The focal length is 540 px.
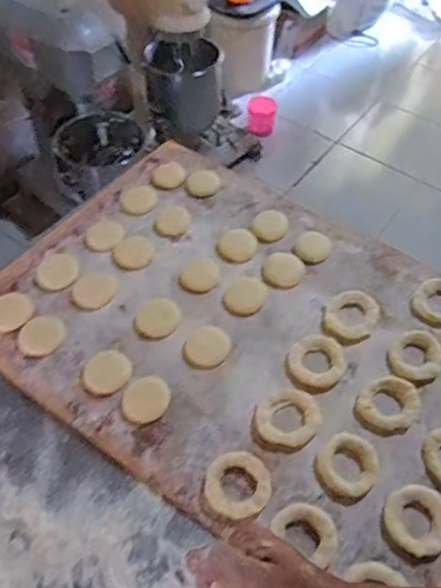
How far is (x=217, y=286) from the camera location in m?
0.671

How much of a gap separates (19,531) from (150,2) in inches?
69.02

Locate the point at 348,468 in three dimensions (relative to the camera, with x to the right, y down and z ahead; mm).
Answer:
(130, 177, 531)

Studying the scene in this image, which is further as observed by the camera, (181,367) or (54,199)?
(54,199)

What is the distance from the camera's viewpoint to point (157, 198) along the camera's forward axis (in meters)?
0.765

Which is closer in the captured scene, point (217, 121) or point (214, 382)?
point (214, 382)

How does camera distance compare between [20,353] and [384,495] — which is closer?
[384,495]

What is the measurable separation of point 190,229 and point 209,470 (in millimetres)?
332

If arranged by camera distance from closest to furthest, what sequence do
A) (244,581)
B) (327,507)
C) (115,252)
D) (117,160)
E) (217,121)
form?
(244,581) → (327,507) → (115,252) → (117,160) → (217,121)

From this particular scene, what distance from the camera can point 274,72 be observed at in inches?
102.12

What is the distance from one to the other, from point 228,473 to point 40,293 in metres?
0.317

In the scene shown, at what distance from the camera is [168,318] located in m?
0.637

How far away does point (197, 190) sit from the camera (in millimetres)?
790

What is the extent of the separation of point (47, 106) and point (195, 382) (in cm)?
157.9

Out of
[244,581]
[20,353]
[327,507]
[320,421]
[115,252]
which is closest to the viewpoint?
[244,581]

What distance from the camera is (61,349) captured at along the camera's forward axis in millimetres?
603

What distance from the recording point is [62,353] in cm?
60.1

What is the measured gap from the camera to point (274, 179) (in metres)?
2.220

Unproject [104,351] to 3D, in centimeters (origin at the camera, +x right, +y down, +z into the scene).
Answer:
(-13.0, 6.5, 60.7)

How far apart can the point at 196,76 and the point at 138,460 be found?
1.695m

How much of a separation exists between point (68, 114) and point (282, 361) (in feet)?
5.142

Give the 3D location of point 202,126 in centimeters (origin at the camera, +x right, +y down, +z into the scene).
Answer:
(-6.5, -64.0, 207.2)

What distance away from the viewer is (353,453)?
538 mm
